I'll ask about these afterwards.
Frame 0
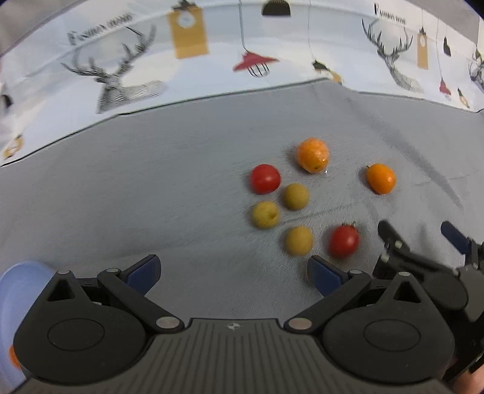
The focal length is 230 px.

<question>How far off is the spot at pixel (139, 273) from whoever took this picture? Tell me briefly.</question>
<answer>The camera is 10.5 centimeters from the spot at pixel (139, 273).</answer>
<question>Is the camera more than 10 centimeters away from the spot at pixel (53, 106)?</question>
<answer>Yes.</answer>
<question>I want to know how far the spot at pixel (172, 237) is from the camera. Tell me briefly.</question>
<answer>The camera is 21.3 centimeters from the spot at pixel (172, 237).</answer>
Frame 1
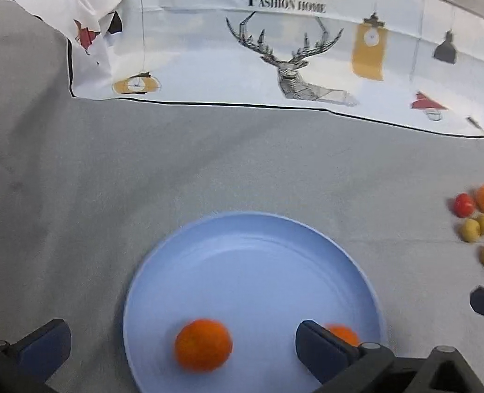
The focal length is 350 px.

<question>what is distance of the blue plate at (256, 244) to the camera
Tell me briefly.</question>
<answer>29.3 centimeters.</answer>
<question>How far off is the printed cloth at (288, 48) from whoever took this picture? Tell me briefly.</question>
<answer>The depth is 54.4 centimeters.</answer>
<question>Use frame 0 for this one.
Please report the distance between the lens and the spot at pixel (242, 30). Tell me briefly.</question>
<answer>It's about 32.5 centimeters away.</answer>
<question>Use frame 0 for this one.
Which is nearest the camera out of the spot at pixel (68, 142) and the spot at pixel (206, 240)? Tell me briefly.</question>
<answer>I'd say the spot at pixel (206, 240).</answer>
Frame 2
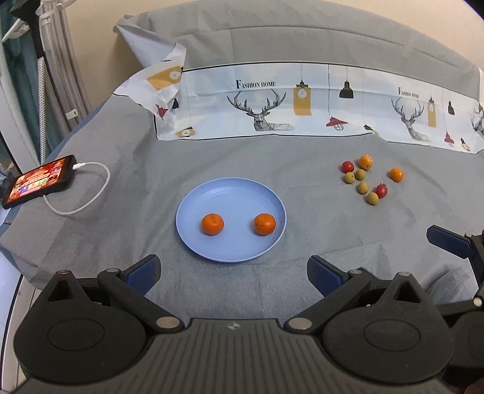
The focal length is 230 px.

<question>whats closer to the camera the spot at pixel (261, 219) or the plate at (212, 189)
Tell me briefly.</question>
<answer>Closer: the spot at pixel (261, 219)</answer>
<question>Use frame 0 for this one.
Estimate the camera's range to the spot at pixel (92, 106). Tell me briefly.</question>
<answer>The depth is 30.0 centimeters.</answer>
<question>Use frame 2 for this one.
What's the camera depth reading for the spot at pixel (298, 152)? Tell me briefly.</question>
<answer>Its depth is about 56.7 centimeters.</answer>
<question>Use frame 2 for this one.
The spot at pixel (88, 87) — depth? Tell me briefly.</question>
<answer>Roughly 79.1 centimeters from the viewpoint.</answer>
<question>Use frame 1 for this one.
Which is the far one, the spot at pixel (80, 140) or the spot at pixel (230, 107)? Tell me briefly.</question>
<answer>It's the spot at pixel (230, 107).</answer>
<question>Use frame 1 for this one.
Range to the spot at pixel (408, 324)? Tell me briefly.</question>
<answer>It's roughly 27.5 centimeters from the lens.</answer>
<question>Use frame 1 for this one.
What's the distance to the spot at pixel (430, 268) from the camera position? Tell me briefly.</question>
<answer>Its depth is about 32.1 centimeters.</answer>
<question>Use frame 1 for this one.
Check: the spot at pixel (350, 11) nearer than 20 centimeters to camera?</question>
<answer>No.</answer>
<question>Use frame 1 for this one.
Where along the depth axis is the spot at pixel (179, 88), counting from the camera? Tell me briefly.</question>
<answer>Roughly 45.8 centimeters from the viewpoint.</answer>
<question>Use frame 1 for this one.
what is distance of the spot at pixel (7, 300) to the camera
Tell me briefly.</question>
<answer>Depth: 20.5 centimeters.</answer>
